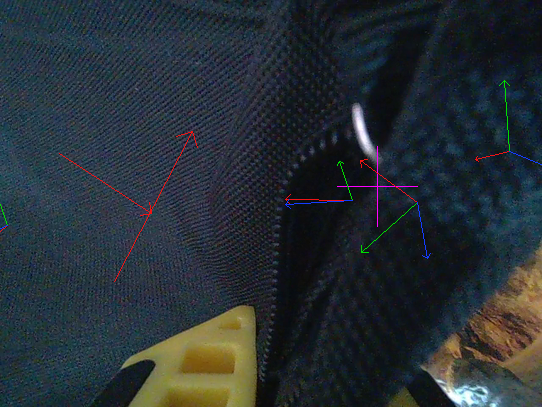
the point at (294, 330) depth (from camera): 2.7 in
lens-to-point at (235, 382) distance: 2.3 in
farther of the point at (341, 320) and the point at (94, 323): The point at (94, 323)
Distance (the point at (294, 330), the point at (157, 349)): 1.1 in
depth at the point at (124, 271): 5.2 in
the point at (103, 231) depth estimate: 5.3 in
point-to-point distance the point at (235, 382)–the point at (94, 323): 4.2 in
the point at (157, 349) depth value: 2.7 in
